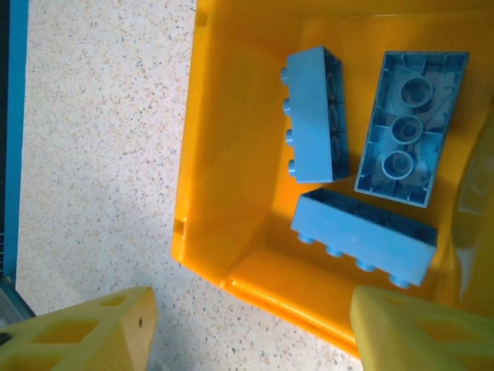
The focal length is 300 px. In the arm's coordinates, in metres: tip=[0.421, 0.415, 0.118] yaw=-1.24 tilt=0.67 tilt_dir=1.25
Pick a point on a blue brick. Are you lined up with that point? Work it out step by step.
Blue brick: at (419, 83)
Spot straight below the gripper: (324, 249)
Gap right in the picture ≈ 0.039 m
Gap up in the picture ≈ 0.076 m
Picture right, in the arm's axes = (cos(yaw), sin(yaw)) = (cos(-1.24), sin(-1.24)) = (0.325, -0.946)
Picture up, in the arm's axes = (-sin(yaw), cos(yaw)) = (0.946, 0.325)
Move = gap right × picture right + gap up × picture up = 0.039 × (0.325, -0.946) + 0.076 × (0.946, 0.325) = (0.085, -0.012) m
Target = tip + move = (0.421, 0.415) + (0.085, -0.012) = (0.506, 0.403) m
Length of the move = √(0.085² + (-0.012)²) = 0.086 m
Lined up (within 0.02 m)? 0.086 ≥ 0.02, so no
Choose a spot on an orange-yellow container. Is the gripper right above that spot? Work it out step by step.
Orange-yellow container: at (237, 195)
Spot straight below the gripper: (324, 249)
Gap right in the picture ≈ -0.047 m
Gap up in the picture ≈ 0.026 m
Picture right, in the arm's axes = (cos(yaw), sin(yaw)) = (cos(-1.24), sin(-1.24)) = (0.325, -0.946)
Picture up, in the arm's axes = (-sin(yaw), cos(yaw)) = (0.946, 0.325)
Move = gap right × picture right + gap up × picture up = -0.047 × (0.325, -0.946) + 0.026 × (0.946, 0.325) = (0.009, 0.053) m
Target = tip + move = (0.421, 0.415) + (0.009, 0.053) = (0.430, 0.468) m
Length of the move = √(0.009² + 0.053²) = 0.054 m
Lined up (within 0.02 m)? 0.054 ≥ 0.02, so no
